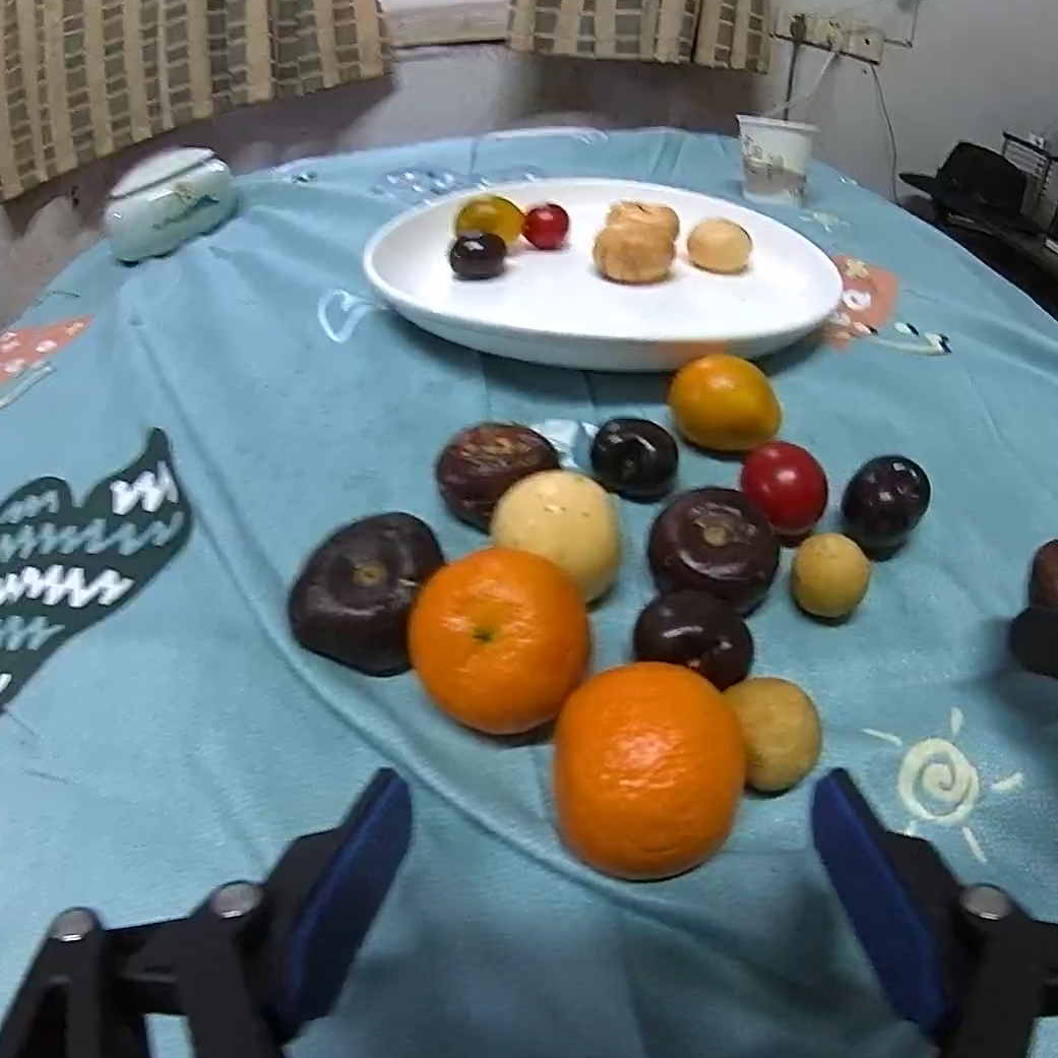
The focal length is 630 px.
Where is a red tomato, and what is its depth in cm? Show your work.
Position in the image: (782, 479)
Edges: (756, 448), (817, 520)
Span in pixels = sqrt((817 - 756)^2 + (520 - 448)^2) = 94 px
Physical span: about 3.1 cm
Distance = focal length * physical span / span in pixels = 630 * 3.1 / 94 = 20.8 cm
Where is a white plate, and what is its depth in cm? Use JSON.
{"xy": [550, 309], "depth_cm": 28.7}
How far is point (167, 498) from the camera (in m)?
0.201
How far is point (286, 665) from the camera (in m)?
0.161
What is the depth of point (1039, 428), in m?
0.264
